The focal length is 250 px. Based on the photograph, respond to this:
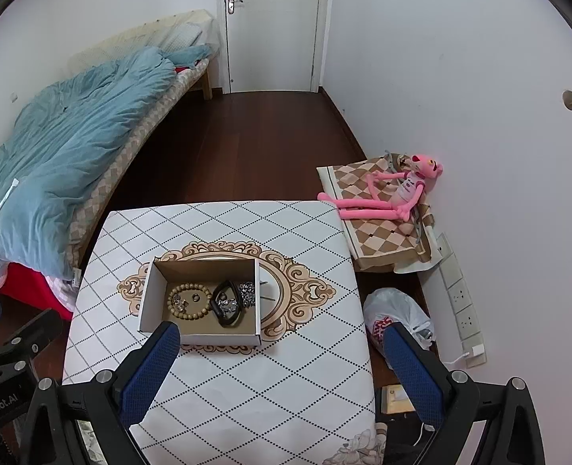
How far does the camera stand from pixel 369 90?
1142mm

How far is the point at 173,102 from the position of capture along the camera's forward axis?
109.7 centimetres

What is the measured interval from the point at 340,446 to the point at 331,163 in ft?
4.520

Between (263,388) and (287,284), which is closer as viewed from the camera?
(263,388)

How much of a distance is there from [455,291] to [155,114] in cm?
138.8

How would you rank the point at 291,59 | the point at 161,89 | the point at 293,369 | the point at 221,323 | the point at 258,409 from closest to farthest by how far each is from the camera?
the point at 258,409 < the point at 293,369 < the point at 221,323 < the point at 161,89 < the point at 291,59

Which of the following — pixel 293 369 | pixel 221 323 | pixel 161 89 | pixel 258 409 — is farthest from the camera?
pixel 161 89

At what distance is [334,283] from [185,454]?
391mm

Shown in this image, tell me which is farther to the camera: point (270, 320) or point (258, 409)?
point (270, 320)

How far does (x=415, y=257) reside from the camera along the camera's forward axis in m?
0.750

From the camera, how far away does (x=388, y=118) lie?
0.999 meters

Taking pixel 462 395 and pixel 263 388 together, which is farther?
pixel 263 388

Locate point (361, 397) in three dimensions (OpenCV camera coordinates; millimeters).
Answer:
(120, 252, 302)

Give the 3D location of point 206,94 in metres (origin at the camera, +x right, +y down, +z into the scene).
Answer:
(-0.737, -1.336, 1.987)

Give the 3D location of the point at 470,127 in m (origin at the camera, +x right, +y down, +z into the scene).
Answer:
(0.532, -0.318, 0.512)

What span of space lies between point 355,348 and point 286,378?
0.122 meters

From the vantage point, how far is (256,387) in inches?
12.24

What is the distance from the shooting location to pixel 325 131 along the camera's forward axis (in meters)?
1.661

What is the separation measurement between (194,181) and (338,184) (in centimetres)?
78.2

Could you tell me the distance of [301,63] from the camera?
1.930m

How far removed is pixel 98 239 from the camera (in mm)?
460

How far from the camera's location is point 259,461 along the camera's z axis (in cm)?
23.5

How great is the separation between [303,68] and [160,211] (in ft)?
7.115
